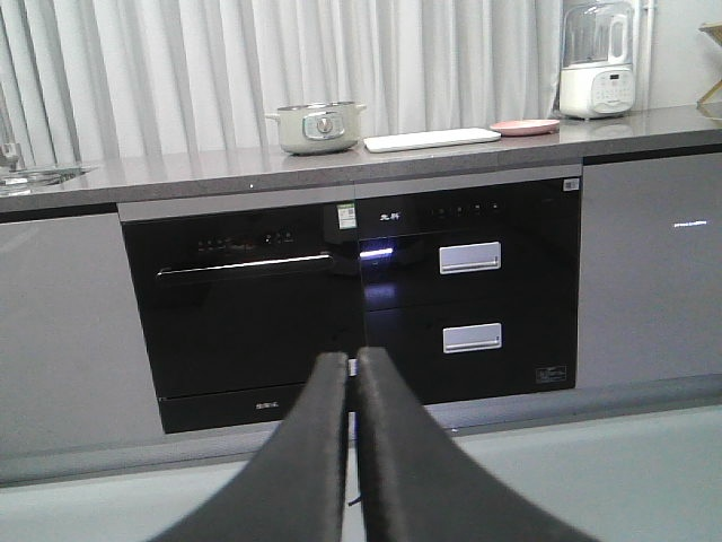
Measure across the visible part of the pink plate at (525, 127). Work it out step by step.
Real size ~ 17.6 cm
Endpoints: (493, 129), (557, 126)
Size in pixels = sqrt((557 - 493)**2 + (129 - 126)**2) = 64 px
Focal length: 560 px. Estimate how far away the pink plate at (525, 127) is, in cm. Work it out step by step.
Depth = focal length * real size / size in pixels = 560 * 17.6 / 64 = 154.0 cm
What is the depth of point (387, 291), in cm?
150.4
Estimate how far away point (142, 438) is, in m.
1.585
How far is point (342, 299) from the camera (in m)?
1.499
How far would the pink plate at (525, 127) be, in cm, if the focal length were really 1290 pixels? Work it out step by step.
Depth = focal length * real size / size in pixels = 1290 * 17.6 / 64 = 354.8 cm
